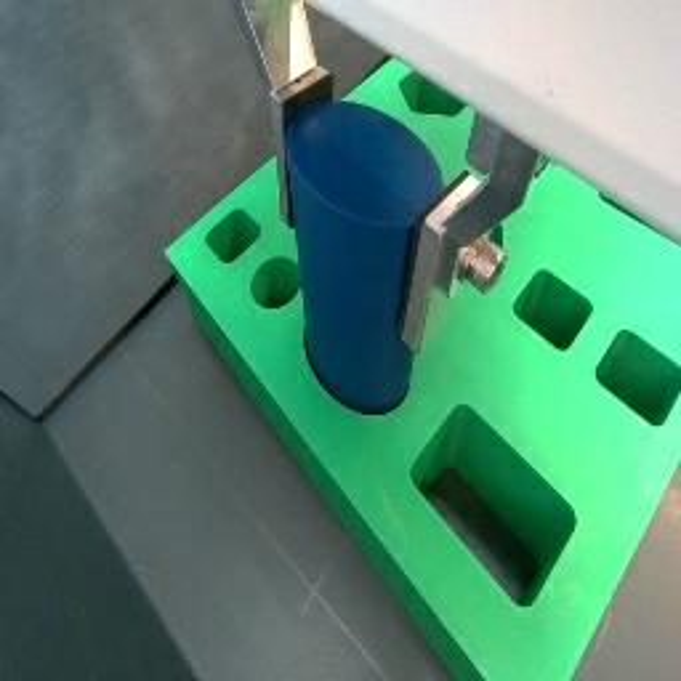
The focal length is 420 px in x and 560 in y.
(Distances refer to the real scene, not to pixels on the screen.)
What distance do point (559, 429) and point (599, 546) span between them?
0.03 metres

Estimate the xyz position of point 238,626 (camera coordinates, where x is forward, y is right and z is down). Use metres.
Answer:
(0.191, -0.044, 0.098)

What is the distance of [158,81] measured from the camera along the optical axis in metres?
0.28

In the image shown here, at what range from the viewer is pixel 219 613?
19.5 centimetres

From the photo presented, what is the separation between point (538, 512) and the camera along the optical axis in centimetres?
17.0

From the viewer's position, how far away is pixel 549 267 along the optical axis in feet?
0.65

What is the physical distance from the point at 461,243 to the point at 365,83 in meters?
0.21

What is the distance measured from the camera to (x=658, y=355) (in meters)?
0.17

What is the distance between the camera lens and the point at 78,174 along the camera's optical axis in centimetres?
26.0

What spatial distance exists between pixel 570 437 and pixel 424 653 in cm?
9.1

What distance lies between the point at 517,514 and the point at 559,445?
37mm

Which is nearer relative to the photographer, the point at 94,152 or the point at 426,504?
the point at 426,504

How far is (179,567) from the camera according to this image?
206 mm

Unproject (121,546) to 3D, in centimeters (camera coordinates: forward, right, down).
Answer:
(21.4, -10.9, 7.9)

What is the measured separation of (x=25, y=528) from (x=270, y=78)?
0.17m

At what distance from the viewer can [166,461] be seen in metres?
0.23

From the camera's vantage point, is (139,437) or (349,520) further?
(139,437)

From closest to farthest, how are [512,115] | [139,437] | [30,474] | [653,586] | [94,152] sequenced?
[512,115], [653,586], [30,474], [139,437], [94,152]

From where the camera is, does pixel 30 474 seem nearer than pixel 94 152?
Yes

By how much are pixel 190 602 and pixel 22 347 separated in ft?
0.51

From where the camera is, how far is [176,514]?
0.22m

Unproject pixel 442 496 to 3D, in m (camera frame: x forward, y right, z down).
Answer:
(0.207, 0.055, 0.057)

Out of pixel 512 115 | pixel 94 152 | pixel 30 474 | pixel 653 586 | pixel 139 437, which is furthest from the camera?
pixel 94 152
